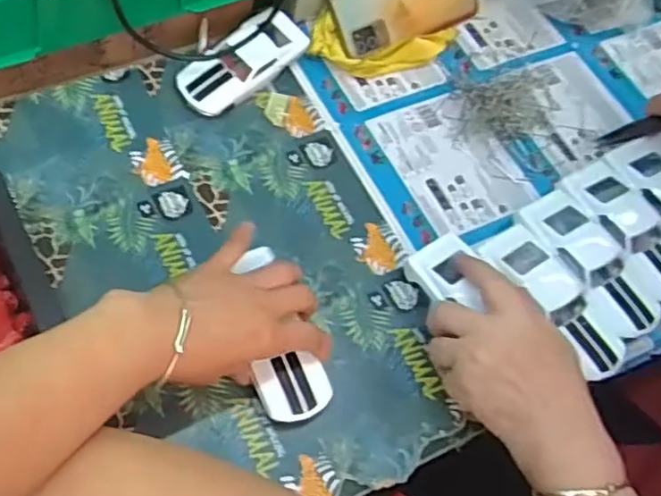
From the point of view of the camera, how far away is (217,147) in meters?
0.579

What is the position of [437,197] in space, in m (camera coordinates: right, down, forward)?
(0.090, -0.045, 0.610)

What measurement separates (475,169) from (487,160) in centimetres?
1.7

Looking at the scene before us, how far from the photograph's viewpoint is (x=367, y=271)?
563 millimetres

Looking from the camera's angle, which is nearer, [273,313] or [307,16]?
[273,313]

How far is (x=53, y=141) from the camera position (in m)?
0.534

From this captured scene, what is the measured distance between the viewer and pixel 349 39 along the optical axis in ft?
2.088

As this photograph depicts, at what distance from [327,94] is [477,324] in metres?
0.265

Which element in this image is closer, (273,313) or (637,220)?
(273,313)

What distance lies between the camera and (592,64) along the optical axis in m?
0.729

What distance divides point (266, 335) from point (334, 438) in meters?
0.114

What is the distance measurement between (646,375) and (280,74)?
481 mm

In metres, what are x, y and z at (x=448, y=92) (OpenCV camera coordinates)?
(0.109, -0.149, 0.664)

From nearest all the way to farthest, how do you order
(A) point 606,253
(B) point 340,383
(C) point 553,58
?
(B) point 340,383 → (A) point 606,253 → (C) point 553,58

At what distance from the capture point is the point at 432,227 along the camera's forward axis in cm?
58.4

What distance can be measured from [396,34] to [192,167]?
0.810 ft

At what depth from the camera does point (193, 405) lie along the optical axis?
18.69 inches

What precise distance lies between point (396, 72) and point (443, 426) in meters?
0.333

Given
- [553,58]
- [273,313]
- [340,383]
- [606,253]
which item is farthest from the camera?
[553,58]

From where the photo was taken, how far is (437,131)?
644mm

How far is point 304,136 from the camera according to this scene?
604 mm

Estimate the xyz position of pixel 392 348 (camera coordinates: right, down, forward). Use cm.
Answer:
(4.5, 7.8, 53.6)

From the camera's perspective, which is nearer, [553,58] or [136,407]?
[136,407]
